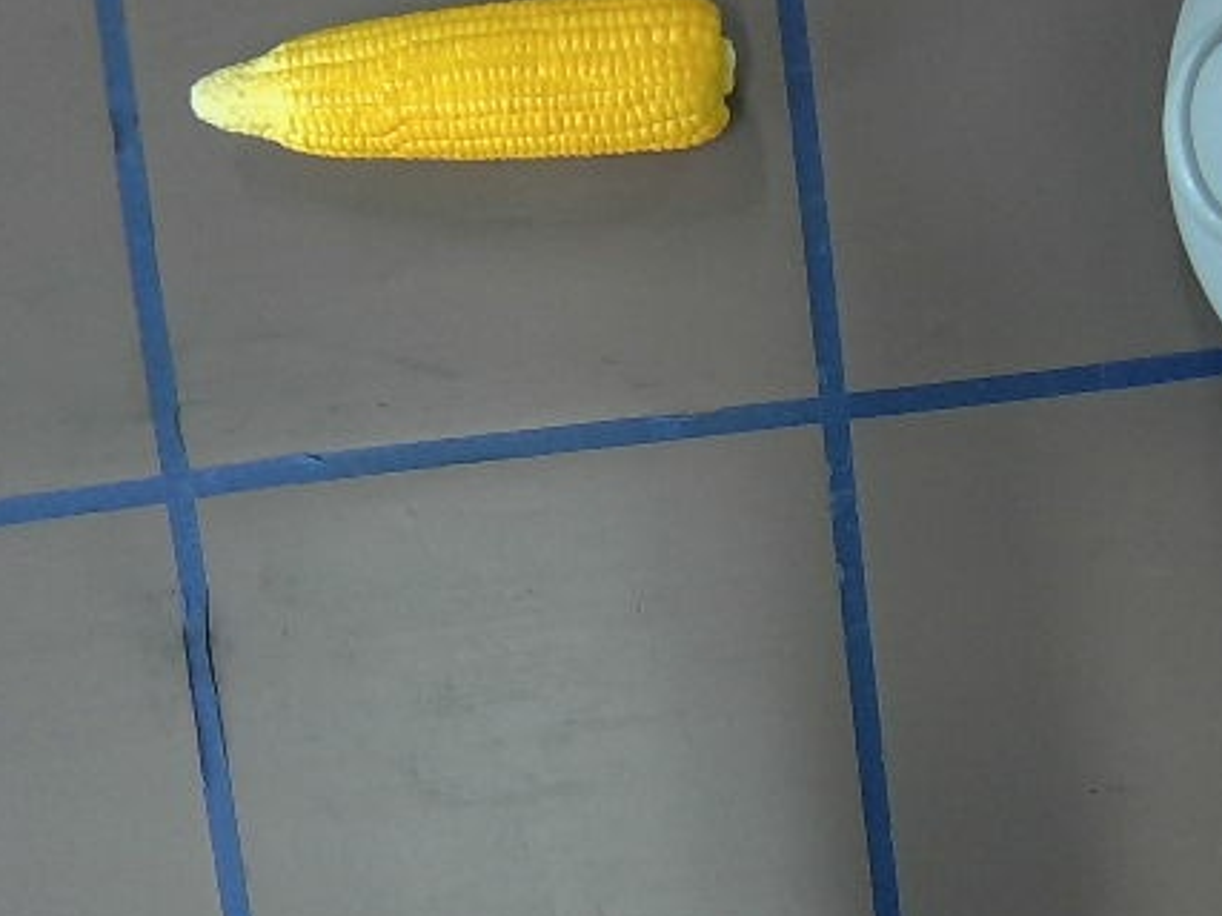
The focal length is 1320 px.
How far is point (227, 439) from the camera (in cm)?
48.0
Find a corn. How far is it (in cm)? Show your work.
Pixel: (605, 72)
Opposite edges: (192, 103), (735, 64)
Apparent size = sqrt((735 - 192)^2 + (103 - 64)^2) = 544 px
Physical size: about 18.4 cm
Distance from the camera = focal length * physical size / apparent size = 1320 * 18.4 / 544 = 44.6 cm
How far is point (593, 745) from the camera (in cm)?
48.8
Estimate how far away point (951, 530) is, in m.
0.483
